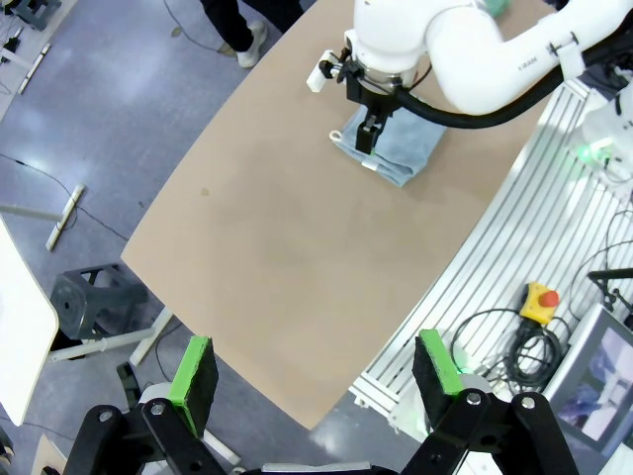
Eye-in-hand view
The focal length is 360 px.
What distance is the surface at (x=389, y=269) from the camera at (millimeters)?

683 mm

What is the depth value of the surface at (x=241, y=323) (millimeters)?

726 mm

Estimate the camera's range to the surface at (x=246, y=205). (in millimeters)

744 mm

